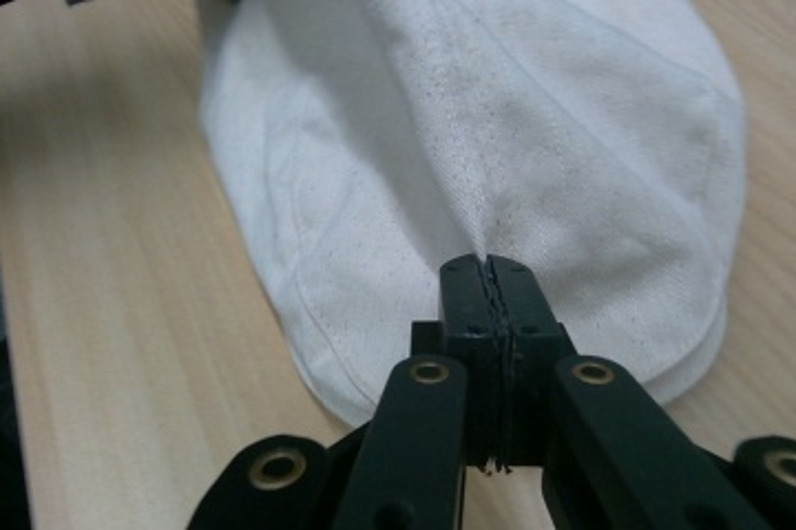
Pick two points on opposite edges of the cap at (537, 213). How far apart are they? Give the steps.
Actual size ≈ 18.5 cm
Opposite edges: (235, 213), (741, 213)
Apparent size = 741 − 235 = 506 px
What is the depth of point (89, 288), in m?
0.184
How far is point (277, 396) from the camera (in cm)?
15.3
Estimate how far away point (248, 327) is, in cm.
16.8
